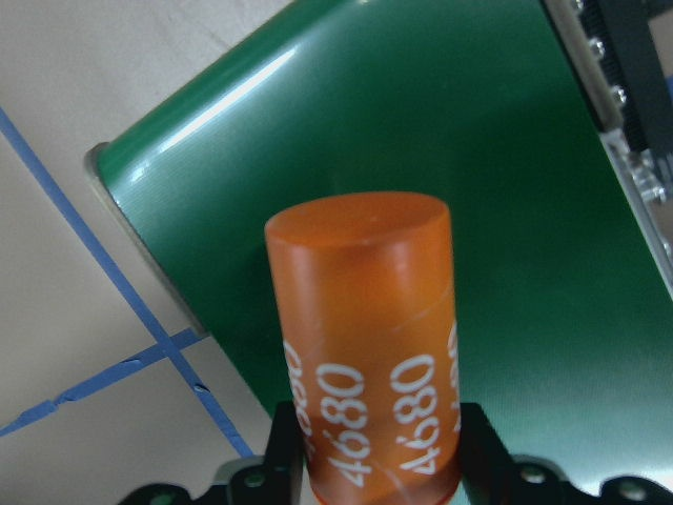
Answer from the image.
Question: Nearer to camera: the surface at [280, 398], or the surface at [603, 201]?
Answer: The surface at [603, 201]

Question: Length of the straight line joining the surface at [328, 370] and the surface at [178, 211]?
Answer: Around 0.086 m

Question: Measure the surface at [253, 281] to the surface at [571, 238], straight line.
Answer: Around 0.105 m

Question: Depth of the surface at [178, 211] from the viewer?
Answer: Around 0.170 m

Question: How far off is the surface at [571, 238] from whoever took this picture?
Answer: Around 0.148 m

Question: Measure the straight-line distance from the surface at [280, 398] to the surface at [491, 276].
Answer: Around 0.093 m

